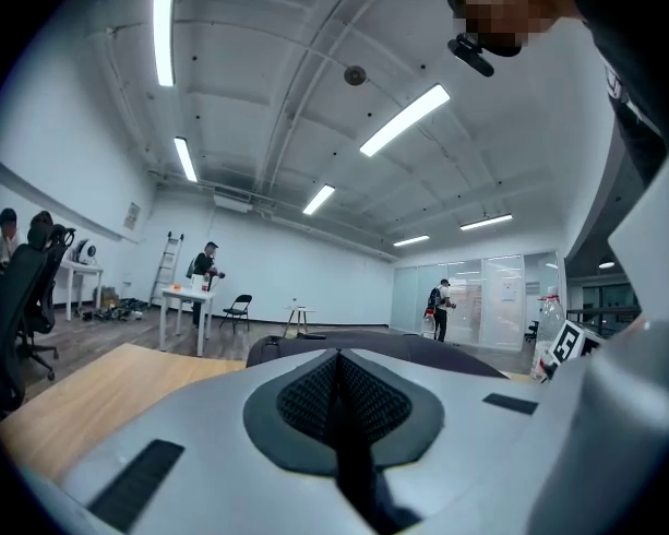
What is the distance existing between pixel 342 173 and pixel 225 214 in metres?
3.208

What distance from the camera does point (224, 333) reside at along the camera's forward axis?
8.709 ft

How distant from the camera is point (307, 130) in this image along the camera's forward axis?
7.825ft

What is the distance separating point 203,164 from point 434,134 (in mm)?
4777

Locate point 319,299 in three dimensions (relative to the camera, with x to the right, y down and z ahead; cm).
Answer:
(-46.1, 97.1, 489.1)

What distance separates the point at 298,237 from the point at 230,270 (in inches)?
82.24

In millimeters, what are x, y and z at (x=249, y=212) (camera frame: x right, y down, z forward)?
(-2372, -1543, 4206)

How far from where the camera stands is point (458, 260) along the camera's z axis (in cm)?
437.4

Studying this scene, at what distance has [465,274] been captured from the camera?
413.4 centimetres

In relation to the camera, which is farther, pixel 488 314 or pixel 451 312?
pixel 451 312

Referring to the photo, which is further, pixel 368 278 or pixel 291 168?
pixel 368 278

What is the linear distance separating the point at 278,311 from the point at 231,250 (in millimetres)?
2045

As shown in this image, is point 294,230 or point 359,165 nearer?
point 359,165

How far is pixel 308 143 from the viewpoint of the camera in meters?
2.680

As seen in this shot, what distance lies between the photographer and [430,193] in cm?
359.9

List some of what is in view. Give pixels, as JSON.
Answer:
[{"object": "backpack", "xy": [347, 343]}]

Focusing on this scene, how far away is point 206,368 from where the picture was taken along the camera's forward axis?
345mm

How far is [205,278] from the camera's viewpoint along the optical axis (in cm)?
206.1
